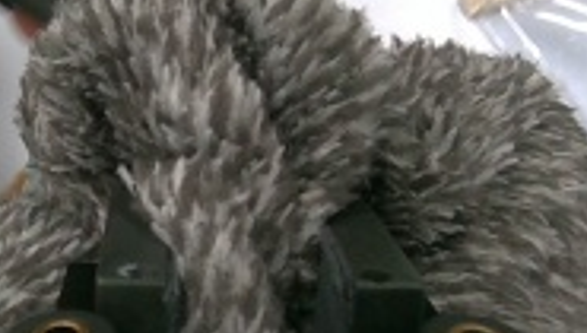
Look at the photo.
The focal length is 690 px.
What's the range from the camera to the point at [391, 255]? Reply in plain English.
8.2 centimeters, roughly.

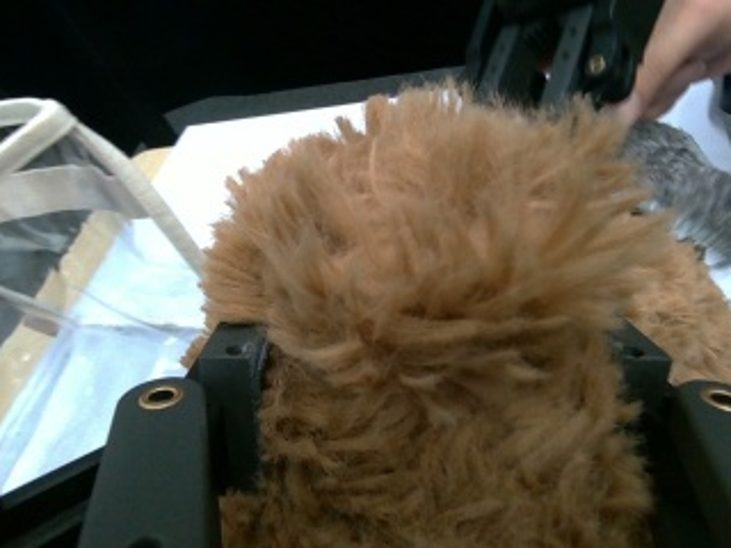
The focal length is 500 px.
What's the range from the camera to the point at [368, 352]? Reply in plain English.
7.5 centimeters, roughly.

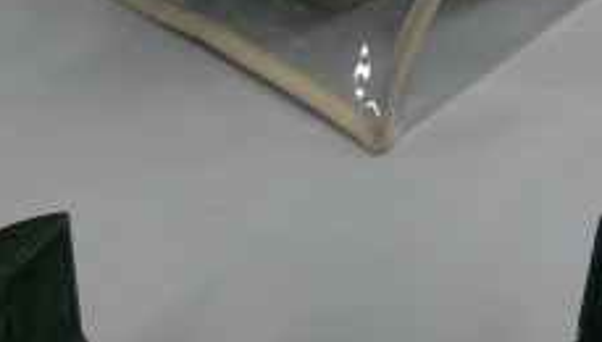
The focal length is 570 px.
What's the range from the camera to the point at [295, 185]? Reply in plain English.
21.2 centimeters, roughly.

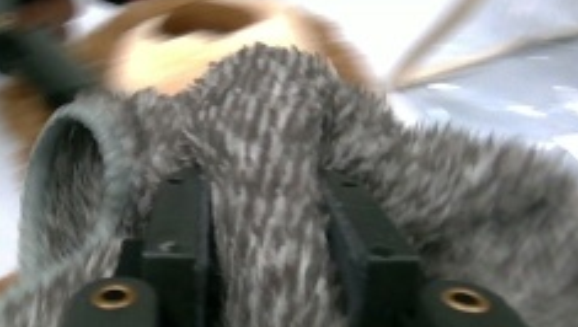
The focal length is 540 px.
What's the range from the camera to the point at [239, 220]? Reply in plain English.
8.2 centimeters, roughly.

